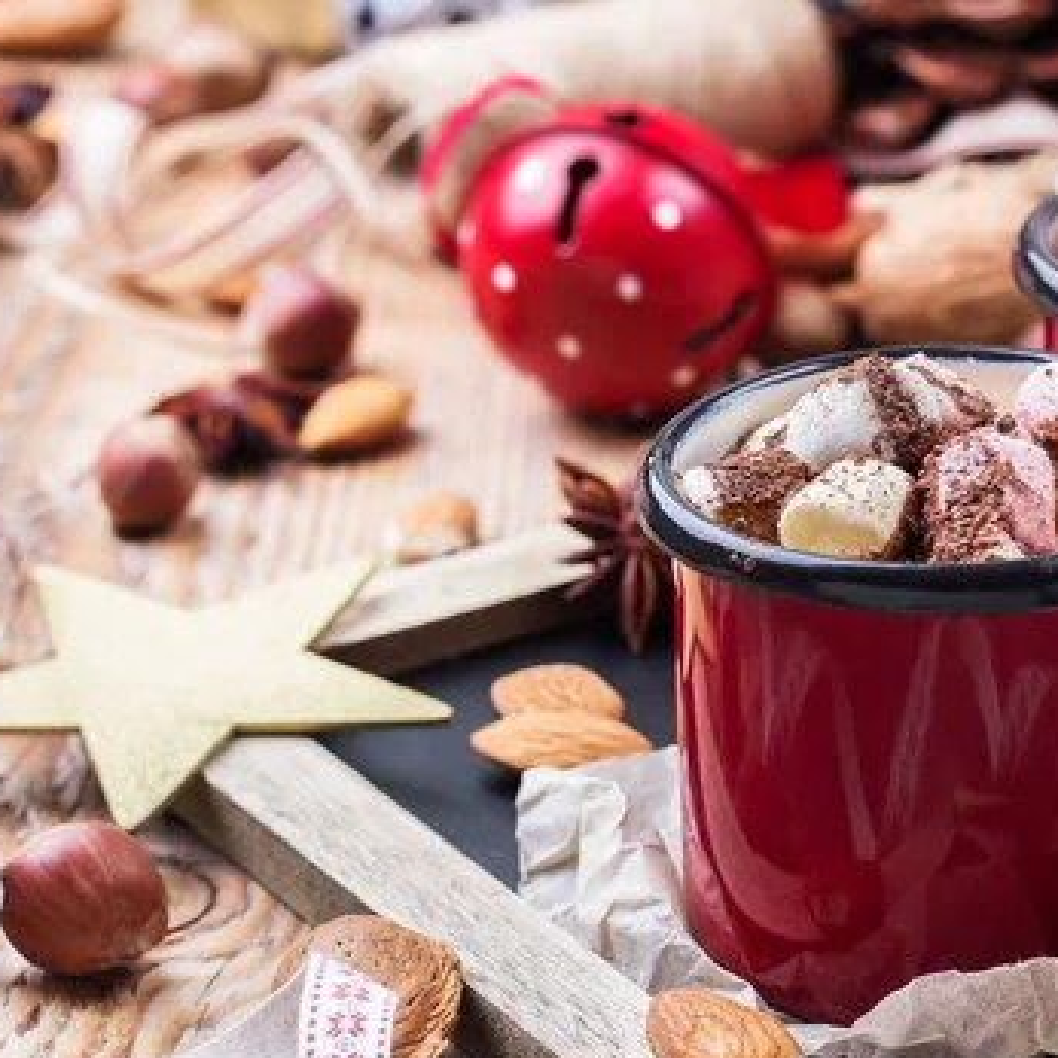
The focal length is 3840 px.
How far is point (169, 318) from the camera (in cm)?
81.8
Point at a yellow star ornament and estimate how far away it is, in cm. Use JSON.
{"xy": [184, 678], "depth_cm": 59.5}
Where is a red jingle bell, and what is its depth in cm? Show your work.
Position in the image: (614, 257)
Opposite edges: (507, 138), (724, 370)
Span in the image = sqrt((724 - 507)^2 + (370 - 138)^2) = 318 px
Real span: about 5.9 cm
Depth = focal length * real span / span in the image = 3840 * 5.9 / 318 = 71.2 cm
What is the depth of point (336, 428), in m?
0.733
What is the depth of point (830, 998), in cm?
51.4
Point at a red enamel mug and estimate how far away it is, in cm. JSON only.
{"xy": [974, 733], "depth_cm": 49.2}
